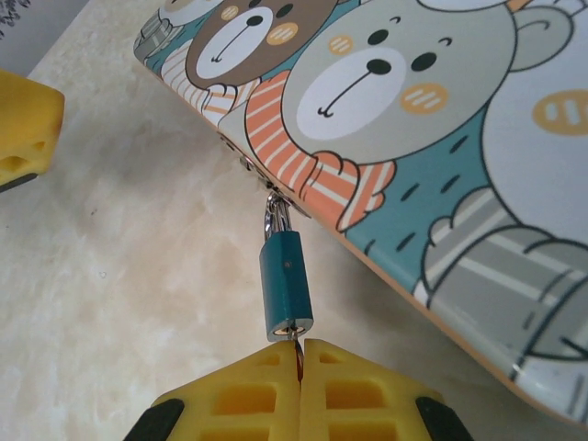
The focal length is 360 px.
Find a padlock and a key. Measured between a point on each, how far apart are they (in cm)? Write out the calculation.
Padlock: at (285, 286), depth: about 9.0 cm
Key: at (297, 349), depth: about 8.4 cm
Offset across the image: about 1.4 cm
Depth offset = 9.0 - 8.4 = 0.6 cm
Total distance = sqrt(offset across the image^2 + depth offset^2) = sqrt(1.4^2 + 0.6^2) = 1.5 cm
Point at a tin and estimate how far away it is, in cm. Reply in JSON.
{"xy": [413, 119], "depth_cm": 5.9}
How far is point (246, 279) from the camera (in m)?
0.155
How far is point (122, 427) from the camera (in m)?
0.154
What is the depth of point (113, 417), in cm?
15.8
